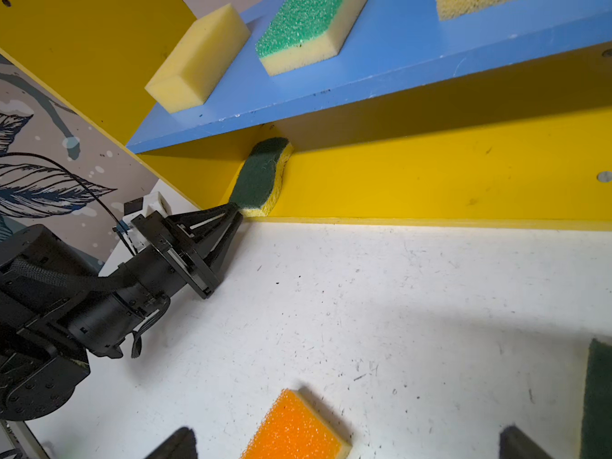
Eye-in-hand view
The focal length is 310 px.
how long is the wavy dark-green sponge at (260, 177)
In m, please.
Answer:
Taking its longest dimension, the wavy dark-green sponge at (260, 177) measures about 0.117 metres.
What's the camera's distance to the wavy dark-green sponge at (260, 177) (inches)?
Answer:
Along the camera's viewing axis, the wavy dark-green sponge at (260, 177) is 15.8 inches out.
